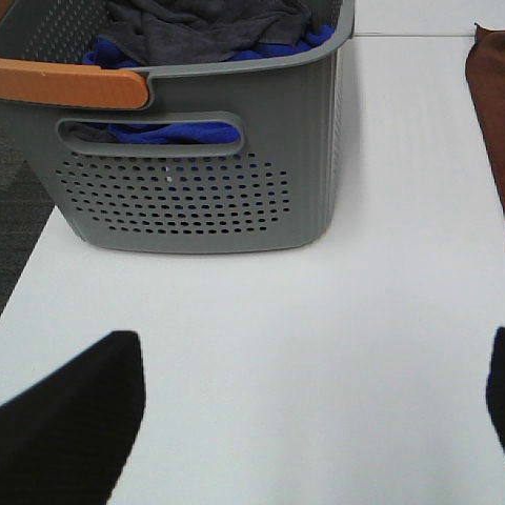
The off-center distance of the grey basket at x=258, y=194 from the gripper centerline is 39 millimeters to the left.
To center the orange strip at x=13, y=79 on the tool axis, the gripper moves 172 millimeters to the left and 46 millimeters up.
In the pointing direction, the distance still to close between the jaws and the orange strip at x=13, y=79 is 215 millimeters.
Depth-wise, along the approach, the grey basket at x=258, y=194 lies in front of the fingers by 271 millimeters.
